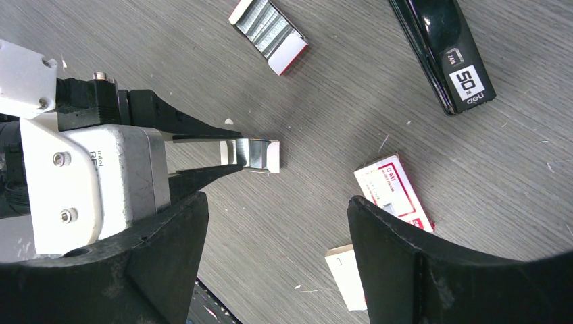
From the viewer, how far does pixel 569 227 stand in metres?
0.199

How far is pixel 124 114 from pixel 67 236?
2.72 inches

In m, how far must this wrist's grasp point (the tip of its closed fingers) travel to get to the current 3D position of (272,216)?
0.153

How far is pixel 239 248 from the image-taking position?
0.324 meters

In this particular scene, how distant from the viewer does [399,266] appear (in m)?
0.085

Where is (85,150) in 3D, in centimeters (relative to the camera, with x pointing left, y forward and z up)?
(6.8, 10.0, 0.5)

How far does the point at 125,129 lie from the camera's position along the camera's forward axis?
0.336 ft

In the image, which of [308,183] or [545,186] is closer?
[545,186]

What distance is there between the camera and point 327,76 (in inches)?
9.84

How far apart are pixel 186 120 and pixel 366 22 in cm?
15.8

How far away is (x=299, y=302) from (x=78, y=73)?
403 mm

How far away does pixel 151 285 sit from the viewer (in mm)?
85

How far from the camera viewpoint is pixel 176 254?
4.12 inches

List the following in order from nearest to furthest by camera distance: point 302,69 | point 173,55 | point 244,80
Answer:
1. point 302,69
2. point 244,80
3. point 173,55

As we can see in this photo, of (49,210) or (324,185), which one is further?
(324,185)

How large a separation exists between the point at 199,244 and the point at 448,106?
7.56 inches

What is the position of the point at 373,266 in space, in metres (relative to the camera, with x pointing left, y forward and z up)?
(-0.034, 0.109, -0.038)

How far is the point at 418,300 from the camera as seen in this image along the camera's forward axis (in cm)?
7.3

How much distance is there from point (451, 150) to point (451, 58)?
0.076m

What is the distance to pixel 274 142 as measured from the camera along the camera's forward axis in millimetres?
267

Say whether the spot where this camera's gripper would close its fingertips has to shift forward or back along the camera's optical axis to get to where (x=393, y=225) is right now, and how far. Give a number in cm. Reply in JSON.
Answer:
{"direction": "back", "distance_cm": 5.1}

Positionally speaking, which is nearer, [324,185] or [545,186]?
[545,186]

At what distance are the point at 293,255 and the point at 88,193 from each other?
0.228 meters

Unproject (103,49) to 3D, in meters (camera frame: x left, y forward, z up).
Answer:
(0.223, 0.359, 0.144)

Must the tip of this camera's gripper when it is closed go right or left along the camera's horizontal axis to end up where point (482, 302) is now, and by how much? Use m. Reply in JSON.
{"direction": "right", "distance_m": 0.040}

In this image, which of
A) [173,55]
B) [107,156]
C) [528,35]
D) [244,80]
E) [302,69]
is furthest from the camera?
[173,55]

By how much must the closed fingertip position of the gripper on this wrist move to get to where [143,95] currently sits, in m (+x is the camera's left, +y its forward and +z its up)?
(0.072, 0.008, 0.056)
